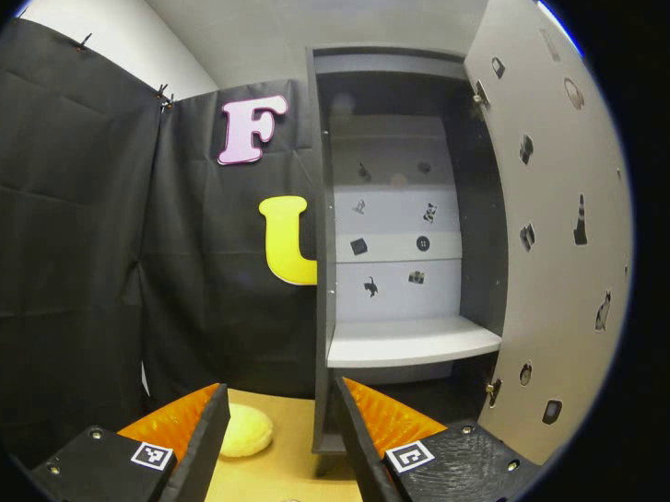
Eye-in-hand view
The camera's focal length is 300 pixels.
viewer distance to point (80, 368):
0.649 meters
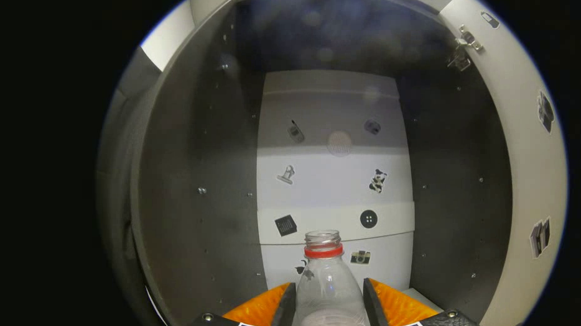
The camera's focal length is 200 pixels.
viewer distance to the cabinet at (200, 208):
0.199 meters
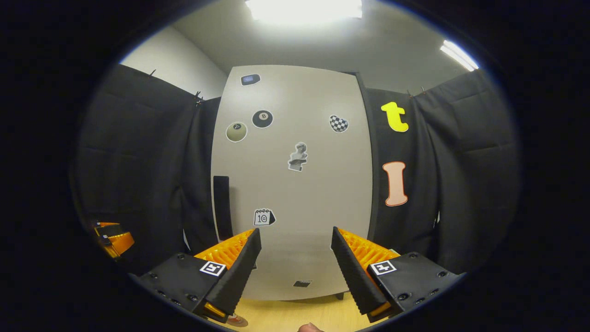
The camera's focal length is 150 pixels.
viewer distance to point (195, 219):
0.730 meters
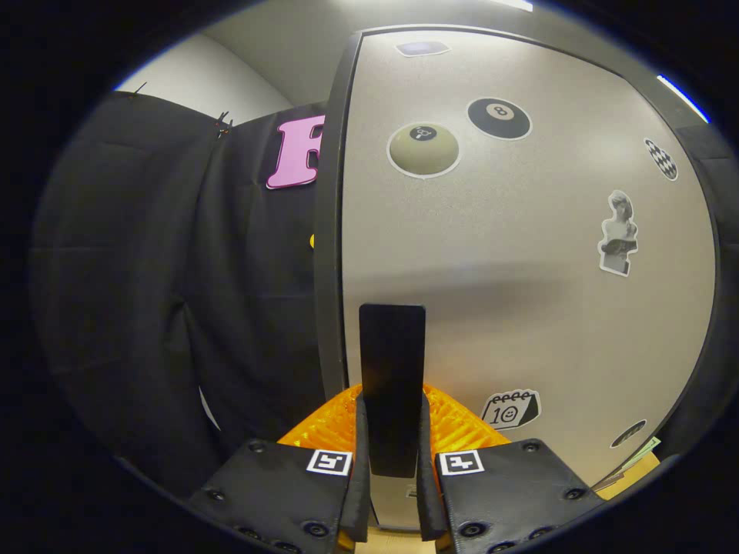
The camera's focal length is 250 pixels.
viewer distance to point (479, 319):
0.129 meters
